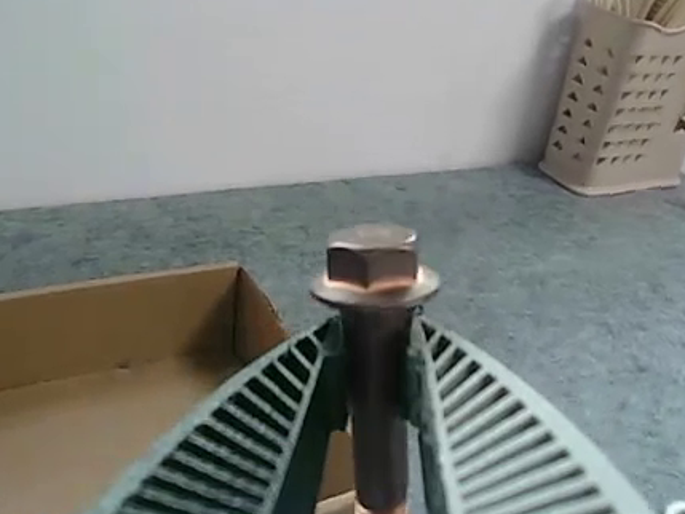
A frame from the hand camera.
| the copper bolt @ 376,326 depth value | 11.7cm |
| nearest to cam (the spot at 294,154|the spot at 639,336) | the spot at 639,336 |
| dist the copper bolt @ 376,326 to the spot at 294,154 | 45.5cm |
